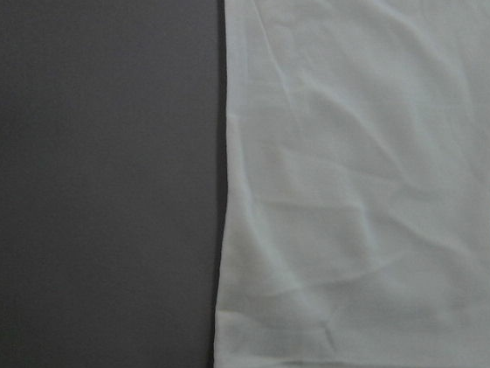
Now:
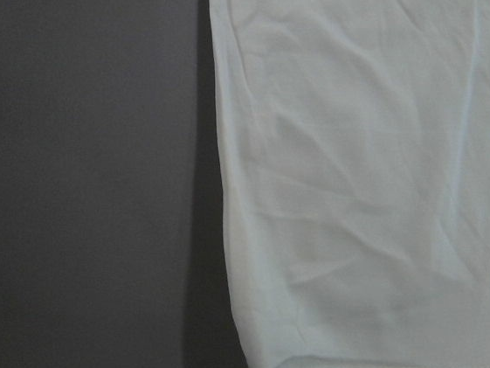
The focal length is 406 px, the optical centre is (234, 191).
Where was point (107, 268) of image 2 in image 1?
[126, 272]
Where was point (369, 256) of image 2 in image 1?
[421, 248]
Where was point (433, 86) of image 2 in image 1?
[484, 54]
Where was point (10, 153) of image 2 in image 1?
[10, 144]
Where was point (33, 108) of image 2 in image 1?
[35, 92]
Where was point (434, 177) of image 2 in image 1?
out of view
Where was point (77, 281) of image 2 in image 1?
[92, 287]
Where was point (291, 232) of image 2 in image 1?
[332, 223]
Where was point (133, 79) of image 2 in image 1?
[146, 55]
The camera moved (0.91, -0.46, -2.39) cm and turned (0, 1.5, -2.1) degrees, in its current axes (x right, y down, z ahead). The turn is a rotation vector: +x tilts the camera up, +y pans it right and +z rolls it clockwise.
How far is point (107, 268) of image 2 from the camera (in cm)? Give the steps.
Same point in image 1: (126, 272)
Lens distortion: small
With the camera's turn undone = (126, 272) rotated by (0, -1.5, 2.1) degrees = (112, 268)
Disparity in x = 112 − 107 = 5 px, too small to triangulate
Estimated depth ≈ 17.9 cm
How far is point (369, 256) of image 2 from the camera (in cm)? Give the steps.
Same point in image 1: (421, 248)
Lens distortion: small
With the camera's turn undone = (421, 248) rotated by (0, -1.5, 2.1) degrees = (406, 254)
Disparity in x = 406 − 369 = 37 px
Pixels from centre = 406 − 234 = 172 px
Depth = (focal length × move right − pixels from centre × move ahead) ÷ disparity = (406 × 0.91 − 172 × (-2.39)) ÷ 37 = (369.46 − (-411.08)) ÷ 37 = 780.54 ÷ 37 = 21.1 cm
